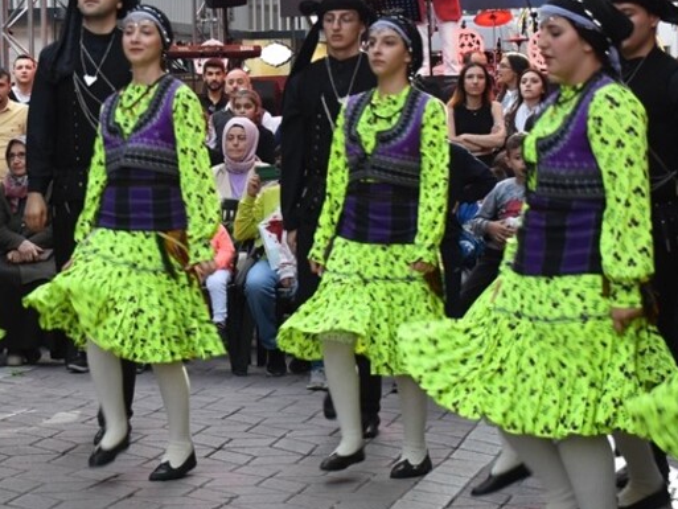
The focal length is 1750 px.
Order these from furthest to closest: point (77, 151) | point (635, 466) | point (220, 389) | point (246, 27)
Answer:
point (246, 27) > point (220, 389) > point (77, 151) > point (635, 466)

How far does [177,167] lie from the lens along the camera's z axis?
7.51 metres

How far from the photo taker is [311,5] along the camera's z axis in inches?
336

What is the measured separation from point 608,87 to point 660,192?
0.87 metres

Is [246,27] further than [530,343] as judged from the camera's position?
Yes

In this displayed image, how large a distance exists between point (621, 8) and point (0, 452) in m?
3.58

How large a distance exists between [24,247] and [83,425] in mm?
1721

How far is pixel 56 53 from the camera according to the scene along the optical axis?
8173mm

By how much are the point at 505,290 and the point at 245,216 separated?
543 centimetres

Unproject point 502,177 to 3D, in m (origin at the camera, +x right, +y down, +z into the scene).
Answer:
(1.04, -0.49, 11.32)

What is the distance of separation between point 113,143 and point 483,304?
2.21 m

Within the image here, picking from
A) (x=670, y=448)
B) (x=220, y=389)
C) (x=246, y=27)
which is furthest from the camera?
(x=246, y=27)

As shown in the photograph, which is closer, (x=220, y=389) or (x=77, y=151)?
(x=77, y=151)

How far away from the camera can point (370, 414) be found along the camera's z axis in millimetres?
8406

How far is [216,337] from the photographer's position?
7.60m

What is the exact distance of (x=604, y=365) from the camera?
577cm

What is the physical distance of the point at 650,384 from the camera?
583 cm

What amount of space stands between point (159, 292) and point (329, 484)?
1.10m

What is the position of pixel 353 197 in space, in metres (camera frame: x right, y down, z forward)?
(0.06, -0.24, 7.46)

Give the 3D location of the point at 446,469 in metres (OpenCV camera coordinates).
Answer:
(0.47, 0.95, 7.86)

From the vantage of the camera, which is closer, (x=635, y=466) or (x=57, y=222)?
(x=635, y=466)

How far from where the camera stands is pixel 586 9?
5.90m

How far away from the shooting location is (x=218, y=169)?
1204cm
